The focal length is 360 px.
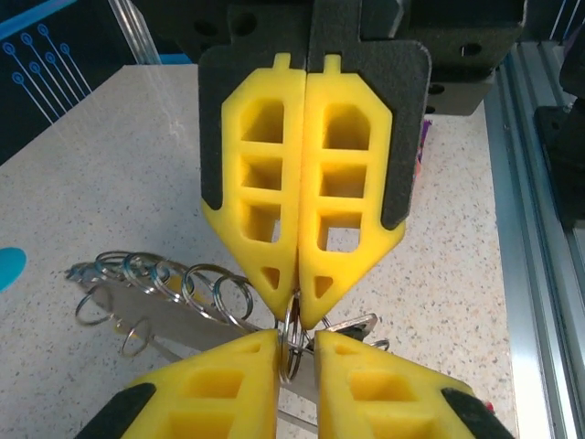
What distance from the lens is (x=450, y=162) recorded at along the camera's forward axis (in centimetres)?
41.5

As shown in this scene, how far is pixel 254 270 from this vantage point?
3.60 inches

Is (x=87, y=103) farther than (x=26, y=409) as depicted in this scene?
Yes

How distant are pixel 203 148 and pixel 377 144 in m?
0.042

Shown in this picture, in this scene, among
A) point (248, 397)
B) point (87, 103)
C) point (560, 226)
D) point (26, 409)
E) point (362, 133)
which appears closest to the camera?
point (248, 397)

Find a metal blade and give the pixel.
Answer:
(352, 323)

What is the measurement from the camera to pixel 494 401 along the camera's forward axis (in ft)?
0.805

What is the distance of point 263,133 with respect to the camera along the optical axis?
92 millimetres

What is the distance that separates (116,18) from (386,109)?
2.798ft

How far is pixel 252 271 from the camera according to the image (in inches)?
3.61

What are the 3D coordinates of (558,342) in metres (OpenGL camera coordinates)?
(0.204, -0.094, -0.269)

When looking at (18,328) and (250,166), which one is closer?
(250,166)

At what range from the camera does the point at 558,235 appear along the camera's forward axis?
0.331 metres

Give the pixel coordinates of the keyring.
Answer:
(183, 283)

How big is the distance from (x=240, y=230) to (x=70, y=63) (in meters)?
0.744

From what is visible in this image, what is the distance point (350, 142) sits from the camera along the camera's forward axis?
0.092 metres

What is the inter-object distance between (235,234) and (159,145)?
489 millimetres

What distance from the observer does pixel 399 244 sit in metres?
0.346

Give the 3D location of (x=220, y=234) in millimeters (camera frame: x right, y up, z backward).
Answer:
(-18, -4, -92)
